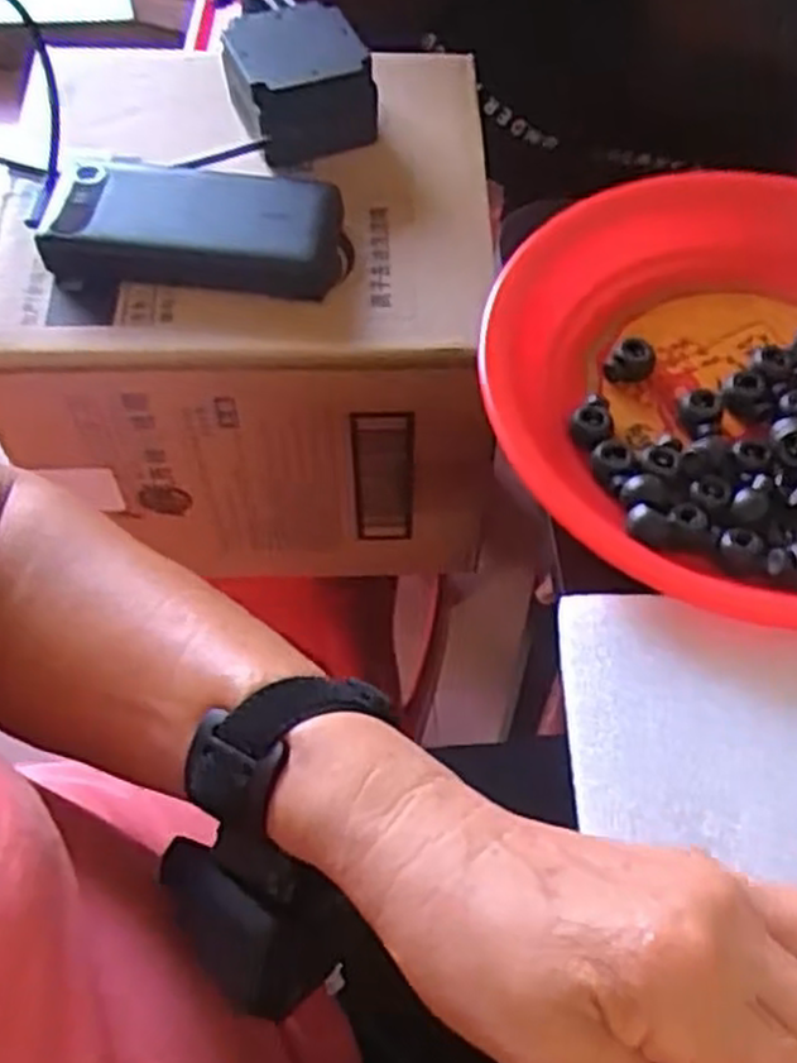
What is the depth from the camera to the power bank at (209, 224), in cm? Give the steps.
Opposite edges: (42, 218), (347, 244)
Real size across the line of sight ~ 17.1 cm
Size in pixels = sqrt((347 - 42)**2 + (244 - 218)**2) = 306 px
Focal length ~ 980 px
Depth = focal length * real size / size in pixels = 980 * 17.1 / 306 = 54.8 cm
